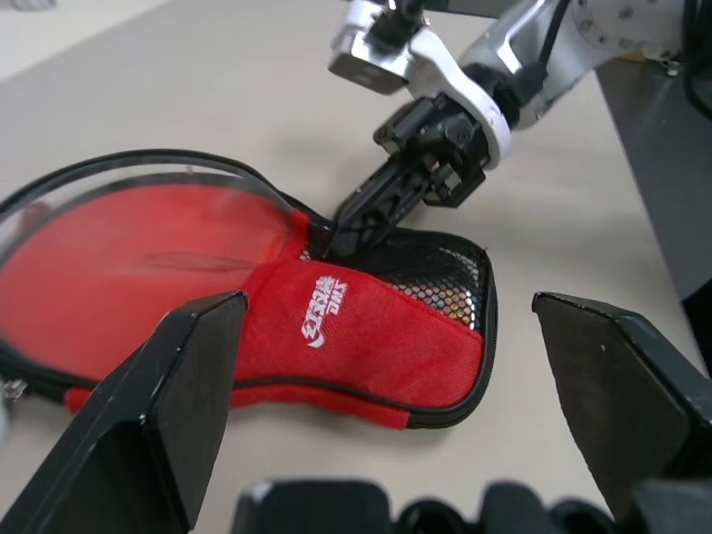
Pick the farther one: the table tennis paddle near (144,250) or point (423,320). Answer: table tennis paddle near (144,250)
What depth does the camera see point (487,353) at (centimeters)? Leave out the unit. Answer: 20.0
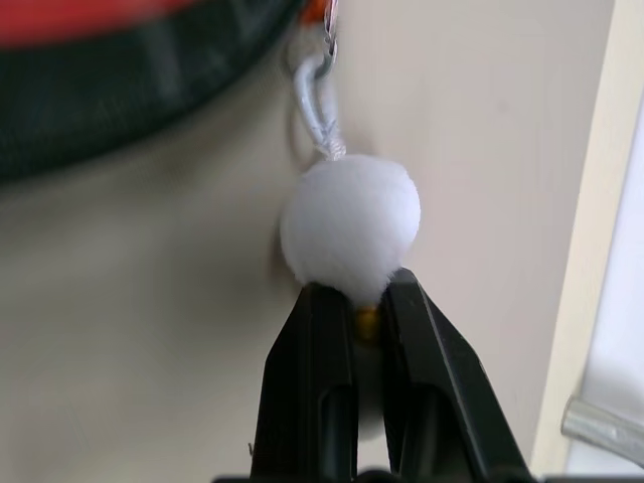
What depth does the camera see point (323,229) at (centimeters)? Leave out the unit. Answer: 7.9
